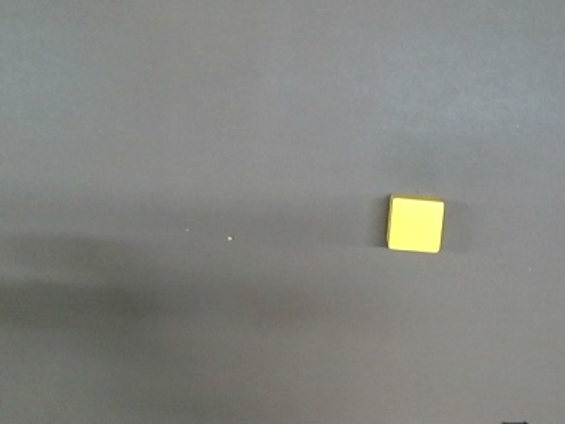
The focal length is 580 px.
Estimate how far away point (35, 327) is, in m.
0.620
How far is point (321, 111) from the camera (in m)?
0.585
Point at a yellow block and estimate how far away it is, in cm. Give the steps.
Pixel: (417, 219)
Opposite edges: (388, 222), (443, 226)
Apparent size = sqrt((443 - 388)^2 + (226 - 222)^2) = 55 px
Real size: about 5.2 cm
Distance = focal length * real size / apparent size = 580 * 5.2 / 55 = 54.8 cm
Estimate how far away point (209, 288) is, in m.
0.611
